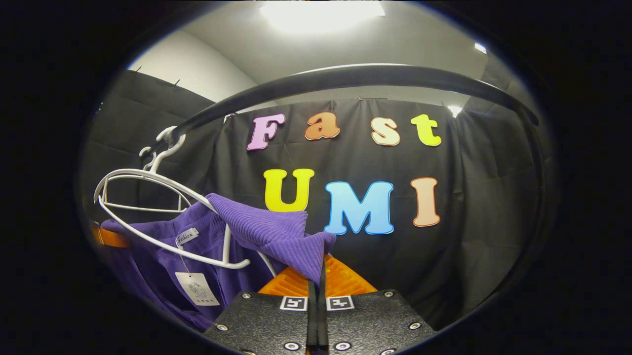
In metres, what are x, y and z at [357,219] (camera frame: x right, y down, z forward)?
(0.206, 0.223, 0.780)

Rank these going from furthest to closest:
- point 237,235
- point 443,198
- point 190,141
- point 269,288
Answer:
point 190,141 → point 443,198 → point 237,235 → point 269,288

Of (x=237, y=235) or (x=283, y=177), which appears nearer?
(x=237, y=235)

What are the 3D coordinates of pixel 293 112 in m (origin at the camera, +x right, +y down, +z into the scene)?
(-0.171, -0.549, 1.013)

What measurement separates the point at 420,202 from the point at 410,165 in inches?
9.43

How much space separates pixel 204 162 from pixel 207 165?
1.64 inches

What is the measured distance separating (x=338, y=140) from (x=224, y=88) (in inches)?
93.48

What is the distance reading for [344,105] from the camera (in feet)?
3.13

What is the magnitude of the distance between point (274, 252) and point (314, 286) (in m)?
0.04

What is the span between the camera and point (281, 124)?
1.01 meters

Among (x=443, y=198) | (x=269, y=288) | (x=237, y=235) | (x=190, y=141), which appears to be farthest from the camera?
(x=190, y=141)

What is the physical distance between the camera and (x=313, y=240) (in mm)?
124

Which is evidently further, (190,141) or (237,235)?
(190,141)

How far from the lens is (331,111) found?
3.167ft

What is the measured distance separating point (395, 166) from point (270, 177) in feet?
2.42

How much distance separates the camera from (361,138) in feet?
2.90

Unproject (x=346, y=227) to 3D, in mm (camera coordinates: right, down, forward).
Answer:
(151, 272, 784)

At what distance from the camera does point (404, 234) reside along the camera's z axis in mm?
696

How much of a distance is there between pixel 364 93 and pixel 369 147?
2252 millimetres

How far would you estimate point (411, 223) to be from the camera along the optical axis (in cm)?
69.8

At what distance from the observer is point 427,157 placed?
2.465 feet

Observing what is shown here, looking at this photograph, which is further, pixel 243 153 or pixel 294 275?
pixel 243 153

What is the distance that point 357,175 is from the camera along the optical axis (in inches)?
32.99
